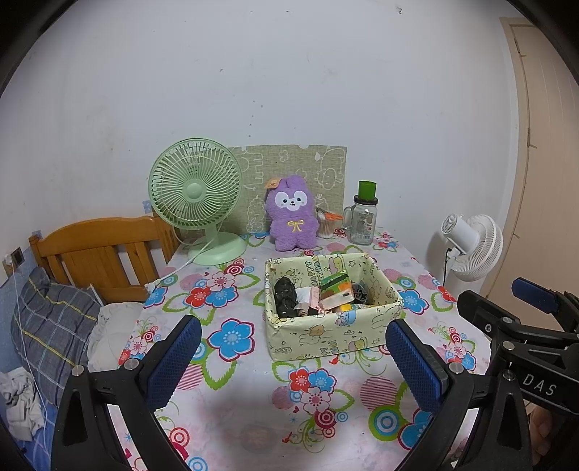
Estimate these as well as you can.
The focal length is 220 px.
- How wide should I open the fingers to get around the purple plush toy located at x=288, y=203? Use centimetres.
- approximately 12.5 centimetres
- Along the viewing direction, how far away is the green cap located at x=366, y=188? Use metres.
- approximately 0.584 metres
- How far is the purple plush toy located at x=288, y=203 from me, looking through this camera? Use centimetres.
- approximately 61.0 centimetres
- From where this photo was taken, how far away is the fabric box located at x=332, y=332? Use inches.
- approximately 11.1 inches
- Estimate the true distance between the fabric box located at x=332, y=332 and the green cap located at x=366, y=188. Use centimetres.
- approximately 44.4 centimetres
